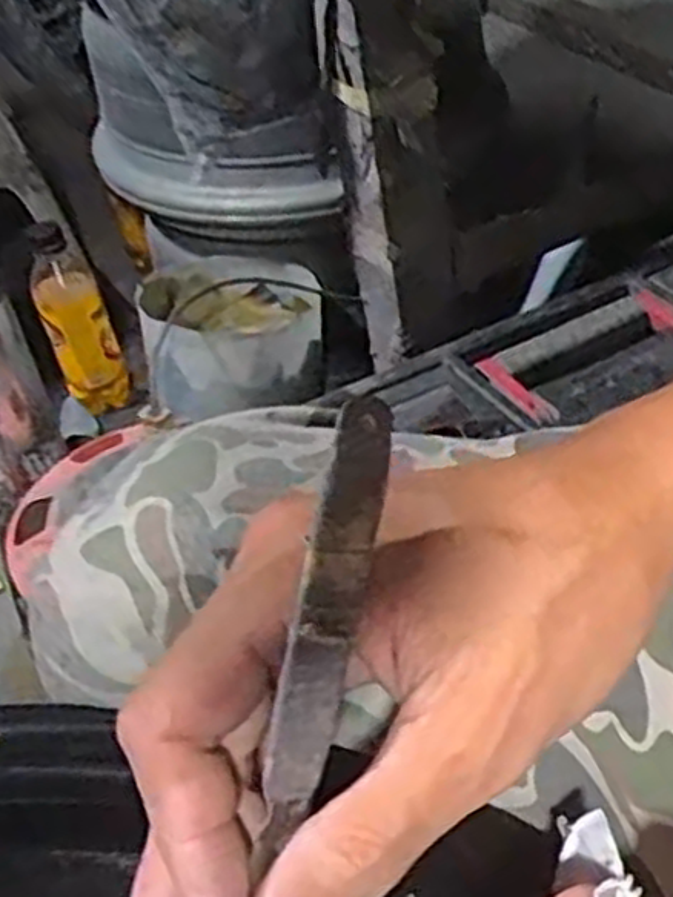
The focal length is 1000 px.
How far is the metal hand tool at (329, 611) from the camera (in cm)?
20.8
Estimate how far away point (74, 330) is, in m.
0.880
